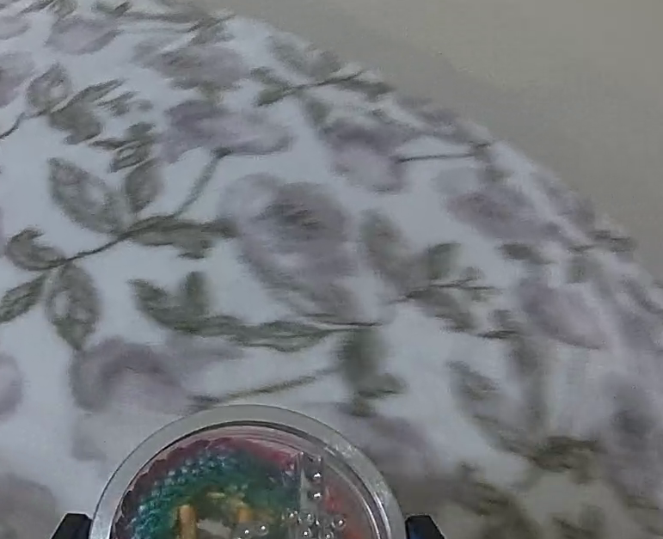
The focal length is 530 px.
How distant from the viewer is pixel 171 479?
0.324 ft

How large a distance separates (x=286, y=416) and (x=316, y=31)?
1.180 ft

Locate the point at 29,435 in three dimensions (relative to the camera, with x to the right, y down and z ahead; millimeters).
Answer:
(-103, 54, 152)

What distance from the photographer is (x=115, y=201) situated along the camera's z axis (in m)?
0.230

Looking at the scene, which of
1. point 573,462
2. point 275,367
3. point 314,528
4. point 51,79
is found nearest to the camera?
point 314,528

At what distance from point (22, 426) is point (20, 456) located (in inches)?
0.44

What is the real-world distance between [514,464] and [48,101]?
307 millimetres

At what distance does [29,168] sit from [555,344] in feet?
0.933

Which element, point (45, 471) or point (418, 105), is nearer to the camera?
point (45, 471)

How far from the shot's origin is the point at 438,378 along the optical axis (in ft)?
0.743

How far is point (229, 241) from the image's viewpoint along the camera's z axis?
0.770 ft

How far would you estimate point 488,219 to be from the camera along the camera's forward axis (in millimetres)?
312

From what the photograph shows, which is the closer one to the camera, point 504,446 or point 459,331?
point 504,446

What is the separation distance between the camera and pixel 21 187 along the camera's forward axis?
8.61 inches

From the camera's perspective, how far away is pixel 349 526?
101mm

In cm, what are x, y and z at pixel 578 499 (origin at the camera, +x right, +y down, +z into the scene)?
(12.1, 9.9, 21.4)

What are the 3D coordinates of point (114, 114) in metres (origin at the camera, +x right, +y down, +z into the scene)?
(-0.115, -0.091, 0.269)

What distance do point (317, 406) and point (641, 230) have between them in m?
0.340

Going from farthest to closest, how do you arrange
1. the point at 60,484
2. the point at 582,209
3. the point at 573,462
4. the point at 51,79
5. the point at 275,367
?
the point at 582,209 → the point at 51,79 → the point at 573,462 → the point at 275,367 → the point at 60,484

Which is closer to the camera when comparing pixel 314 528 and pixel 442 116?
pixel 314 528

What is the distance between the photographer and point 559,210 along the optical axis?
353 mm

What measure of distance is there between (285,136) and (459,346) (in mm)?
150

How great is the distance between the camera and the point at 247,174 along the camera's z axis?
10.51 inches
